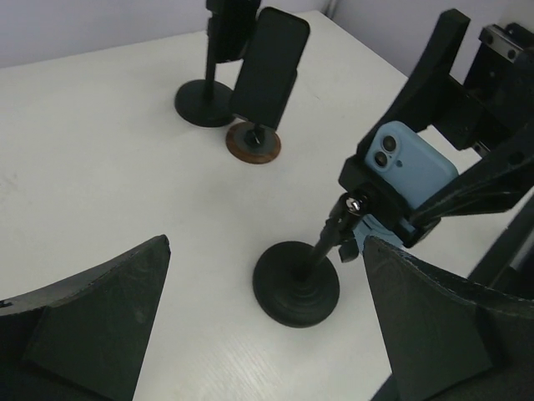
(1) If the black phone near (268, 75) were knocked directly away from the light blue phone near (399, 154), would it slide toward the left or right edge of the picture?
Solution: left
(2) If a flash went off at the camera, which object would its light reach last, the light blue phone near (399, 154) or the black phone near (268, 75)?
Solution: the black phone
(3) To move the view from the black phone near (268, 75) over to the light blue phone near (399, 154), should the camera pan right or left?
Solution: right
